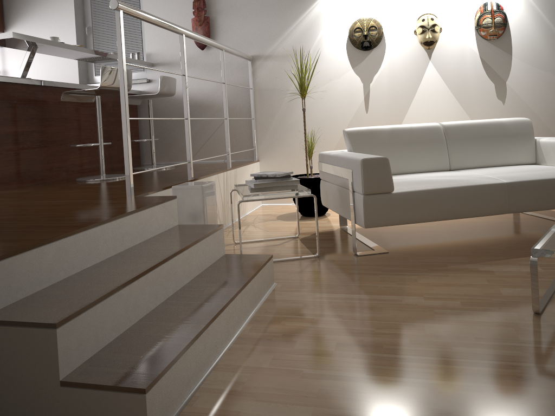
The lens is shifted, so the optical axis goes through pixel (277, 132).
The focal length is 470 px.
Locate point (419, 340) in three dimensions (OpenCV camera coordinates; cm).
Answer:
(50, 73, 167)

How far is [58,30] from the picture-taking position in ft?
17.4

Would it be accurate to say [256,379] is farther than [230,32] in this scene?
No

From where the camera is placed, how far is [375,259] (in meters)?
2.67

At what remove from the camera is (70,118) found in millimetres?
3977

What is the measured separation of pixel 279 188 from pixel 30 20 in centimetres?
415

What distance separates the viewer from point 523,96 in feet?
13.5

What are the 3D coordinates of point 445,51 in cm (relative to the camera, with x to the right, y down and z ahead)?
(151, -72, 428)

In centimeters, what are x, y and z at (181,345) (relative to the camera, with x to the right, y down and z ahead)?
(-28, 63, 140)

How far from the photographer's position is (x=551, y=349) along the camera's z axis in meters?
1.55

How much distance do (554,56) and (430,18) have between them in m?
1.09

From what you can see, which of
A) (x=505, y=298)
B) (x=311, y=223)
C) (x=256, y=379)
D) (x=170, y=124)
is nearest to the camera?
(x=256, y=379)

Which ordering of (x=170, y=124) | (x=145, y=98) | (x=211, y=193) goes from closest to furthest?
1. (x=211, y=193)
2. (x=145, y=98)
3. (x=170, y=124)

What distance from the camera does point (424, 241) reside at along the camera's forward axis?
299 centimetres

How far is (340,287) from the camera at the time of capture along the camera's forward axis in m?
2.25

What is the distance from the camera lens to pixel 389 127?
3.38 meters

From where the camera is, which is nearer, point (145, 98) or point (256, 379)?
point (256, 379)

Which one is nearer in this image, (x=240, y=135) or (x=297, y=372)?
(x=297, y=372)

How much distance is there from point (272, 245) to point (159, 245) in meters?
1.22

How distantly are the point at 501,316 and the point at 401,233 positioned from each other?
4.62 feet

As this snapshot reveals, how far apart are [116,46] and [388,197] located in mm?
3814

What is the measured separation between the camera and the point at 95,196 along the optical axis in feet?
8.55

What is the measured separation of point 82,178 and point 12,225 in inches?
71.5
